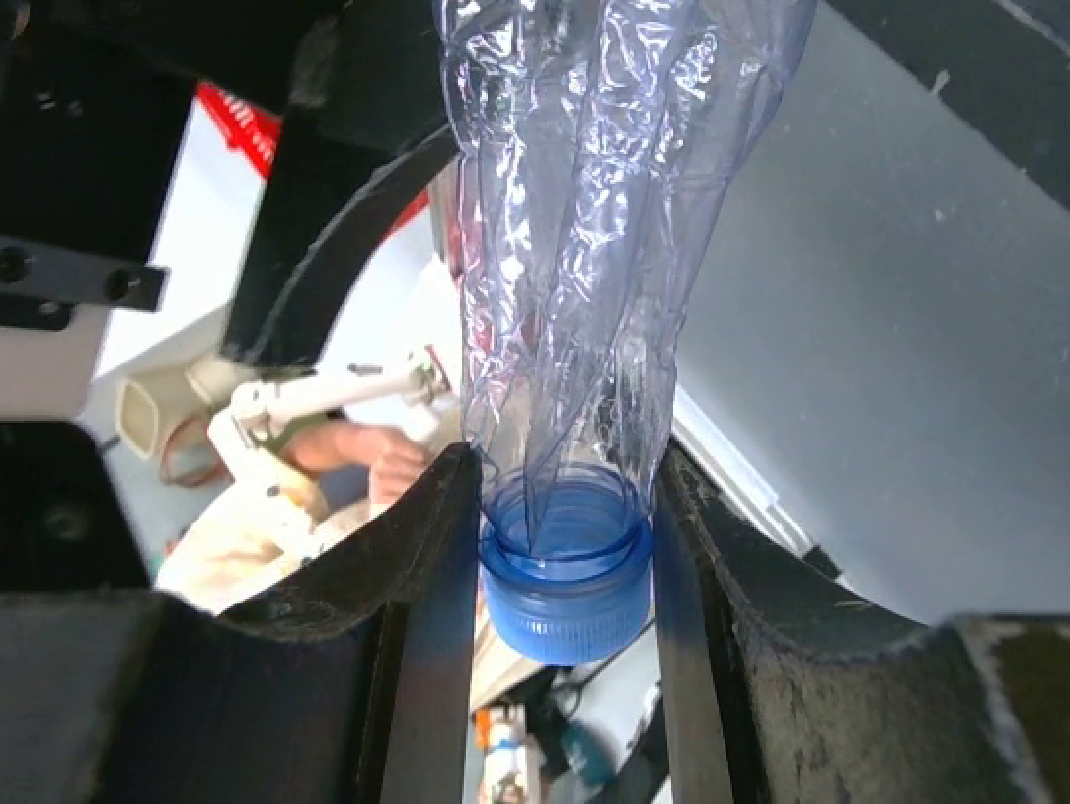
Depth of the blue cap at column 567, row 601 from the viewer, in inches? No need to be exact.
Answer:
5 inches.
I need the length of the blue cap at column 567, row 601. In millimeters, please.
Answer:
28 millimeters.
